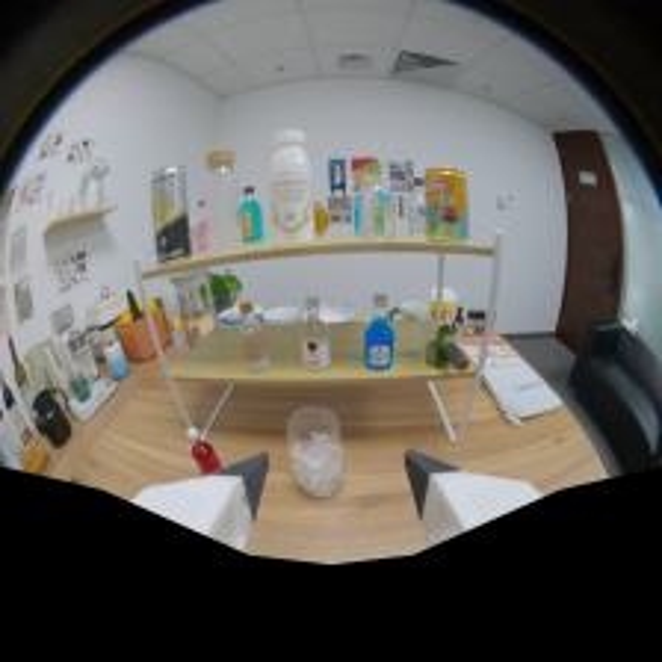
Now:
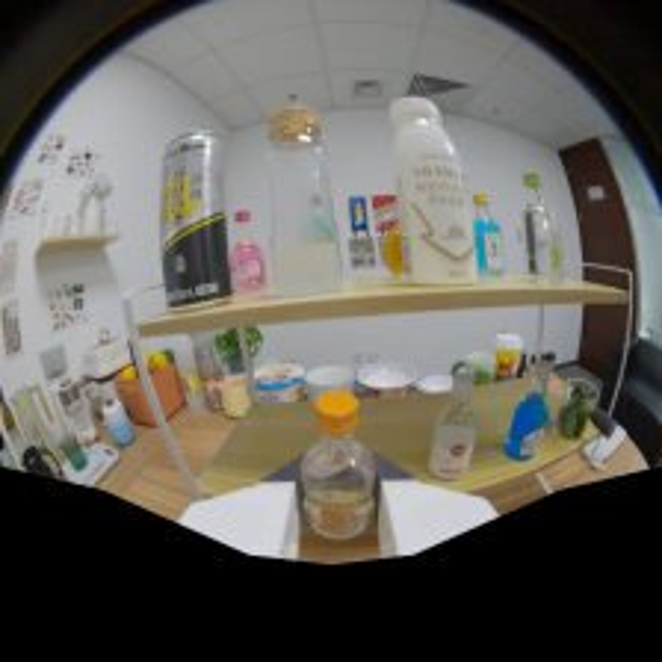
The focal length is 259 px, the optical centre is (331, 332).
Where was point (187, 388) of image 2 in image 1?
[173, 328]
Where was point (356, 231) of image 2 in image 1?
[334, 191]
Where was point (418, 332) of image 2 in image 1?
[390, 286]
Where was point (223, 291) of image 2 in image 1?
[186, 252]
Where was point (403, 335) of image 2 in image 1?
[376, 288]
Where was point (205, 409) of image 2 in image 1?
[186, 344]
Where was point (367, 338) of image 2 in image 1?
[342, 290]
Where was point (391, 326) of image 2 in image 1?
[365, 279]
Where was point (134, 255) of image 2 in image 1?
[129, 221]
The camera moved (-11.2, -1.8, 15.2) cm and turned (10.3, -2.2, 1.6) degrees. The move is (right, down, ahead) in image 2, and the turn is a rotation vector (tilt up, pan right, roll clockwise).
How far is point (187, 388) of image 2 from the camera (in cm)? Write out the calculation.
In image 1: (173, 328)
Lens distortion: too large to triangulate
Estimated depth ≈ 64.3 cm
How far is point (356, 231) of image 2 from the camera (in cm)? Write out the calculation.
In image 1: (334, 191)
Lens distortion: too large to triangulate
Estimated depth ≈ 183.4 cm
